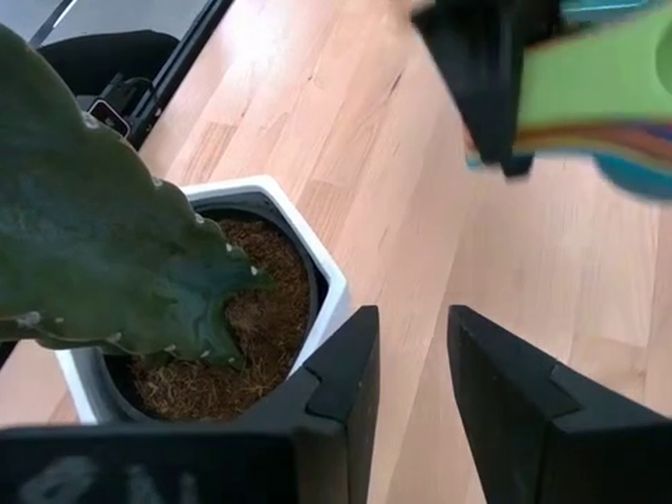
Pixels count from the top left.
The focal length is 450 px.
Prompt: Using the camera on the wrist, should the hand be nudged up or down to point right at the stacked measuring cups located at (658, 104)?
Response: Up

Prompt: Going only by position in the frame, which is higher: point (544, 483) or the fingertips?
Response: The fingertips

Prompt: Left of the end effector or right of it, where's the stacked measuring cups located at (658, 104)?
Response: Right

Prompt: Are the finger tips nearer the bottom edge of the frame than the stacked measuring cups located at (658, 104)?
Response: Yes

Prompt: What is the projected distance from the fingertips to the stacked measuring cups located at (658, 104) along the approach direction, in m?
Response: 0.089 m

